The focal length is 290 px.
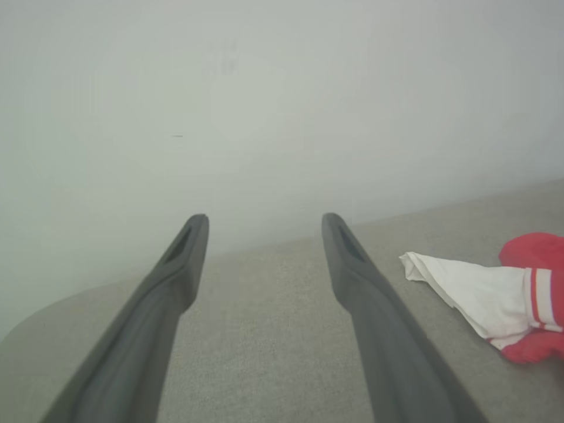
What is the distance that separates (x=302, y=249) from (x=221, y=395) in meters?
0.214

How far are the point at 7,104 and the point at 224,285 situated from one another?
45.5 centimetres

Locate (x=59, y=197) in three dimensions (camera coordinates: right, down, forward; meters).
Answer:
(-0.404, -0.026, 0.503)

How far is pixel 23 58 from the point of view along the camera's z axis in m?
0.403

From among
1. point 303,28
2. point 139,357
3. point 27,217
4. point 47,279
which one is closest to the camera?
point 139,357

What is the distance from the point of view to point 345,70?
48.1 centimetres

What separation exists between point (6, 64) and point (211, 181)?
35.9 cm

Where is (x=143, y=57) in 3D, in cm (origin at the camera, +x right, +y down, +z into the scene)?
(-21.6, -23.9, 42.9)

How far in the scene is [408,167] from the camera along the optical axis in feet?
1.904

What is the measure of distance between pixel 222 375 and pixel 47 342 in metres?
0.248

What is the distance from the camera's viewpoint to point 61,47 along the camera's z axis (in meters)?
0.405

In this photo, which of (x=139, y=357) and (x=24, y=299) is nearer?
(x=139, y=357)

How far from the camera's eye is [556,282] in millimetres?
222

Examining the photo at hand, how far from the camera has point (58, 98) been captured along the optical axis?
17.10 inches

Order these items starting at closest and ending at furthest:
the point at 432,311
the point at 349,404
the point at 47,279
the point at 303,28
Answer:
the point at 349,404 → the point at 432,311 → the point at 303,28 → the point at 47,279

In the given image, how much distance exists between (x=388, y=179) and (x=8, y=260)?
0.777 meters

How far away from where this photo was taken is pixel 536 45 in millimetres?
510

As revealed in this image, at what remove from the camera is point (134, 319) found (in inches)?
2.61

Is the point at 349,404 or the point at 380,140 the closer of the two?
the point at 349,404

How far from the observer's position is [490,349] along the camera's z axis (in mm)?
234

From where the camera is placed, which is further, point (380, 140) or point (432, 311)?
point (380, 140)

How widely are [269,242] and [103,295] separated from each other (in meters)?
0.309

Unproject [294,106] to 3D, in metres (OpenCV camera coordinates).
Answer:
(0.022, -0.183, 0.495)
